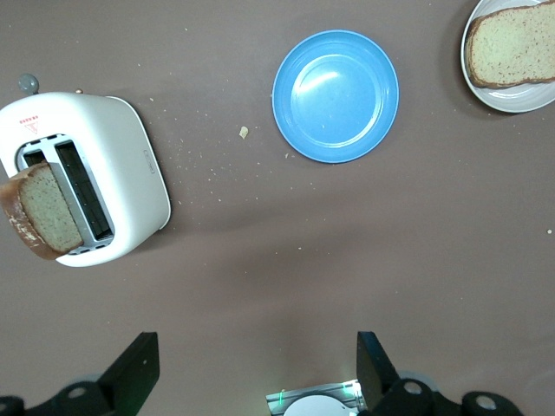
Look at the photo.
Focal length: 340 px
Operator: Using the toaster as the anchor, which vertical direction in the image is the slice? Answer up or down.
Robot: Down
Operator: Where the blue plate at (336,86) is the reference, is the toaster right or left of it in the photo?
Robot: Left
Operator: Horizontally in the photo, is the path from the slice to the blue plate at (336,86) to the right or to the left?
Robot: Right
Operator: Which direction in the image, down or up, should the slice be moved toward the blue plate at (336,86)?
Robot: Up
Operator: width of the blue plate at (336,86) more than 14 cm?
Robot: Yes
